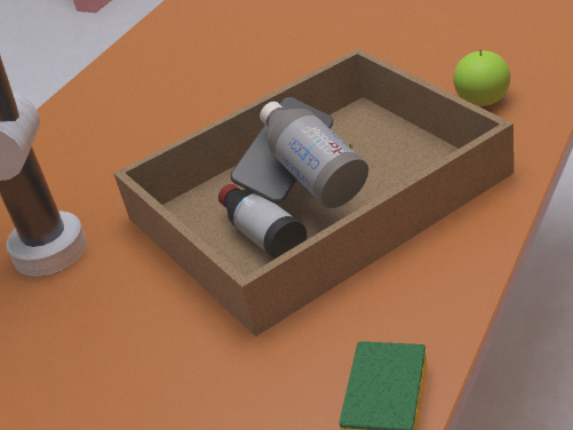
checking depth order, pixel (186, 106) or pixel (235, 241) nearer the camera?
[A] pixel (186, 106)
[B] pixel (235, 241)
[B]
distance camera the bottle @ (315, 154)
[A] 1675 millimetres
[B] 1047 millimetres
[B]
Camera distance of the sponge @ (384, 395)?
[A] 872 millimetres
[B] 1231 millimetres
[A]
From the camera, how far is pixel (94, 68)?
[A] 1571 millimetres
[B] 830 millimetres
[A]
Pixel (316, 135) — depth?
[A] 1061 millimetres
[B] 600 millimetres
[A]
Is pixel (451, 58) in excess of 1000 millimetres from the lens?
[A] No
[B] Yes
[B]
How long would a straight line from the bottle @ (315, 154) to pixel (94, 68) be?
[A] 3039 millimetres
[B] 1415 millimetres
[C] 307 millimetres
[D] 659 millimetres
[D]
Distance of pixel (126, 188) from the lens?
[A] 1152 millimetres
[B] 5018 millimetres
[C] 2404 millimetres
[A]
